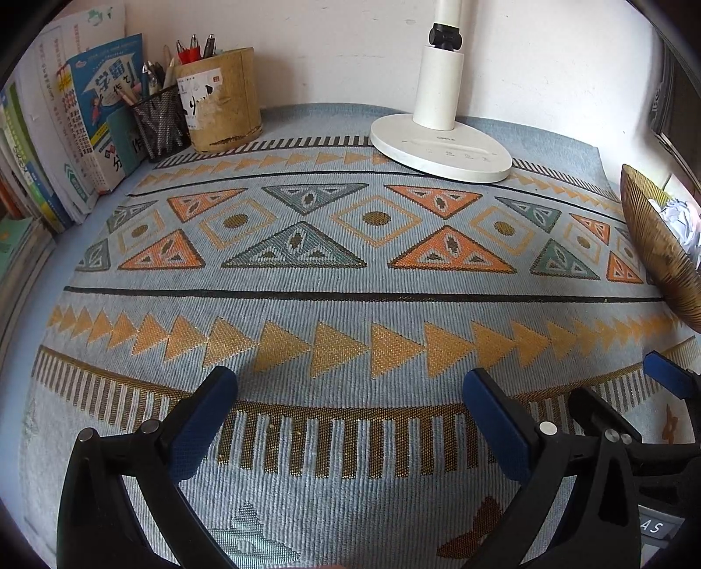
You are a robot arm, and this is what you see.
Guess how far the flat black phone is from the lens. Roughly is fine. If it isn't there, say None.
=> None
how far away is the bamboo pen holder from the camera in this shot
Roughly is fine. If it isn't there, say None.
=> 21 cm or so.
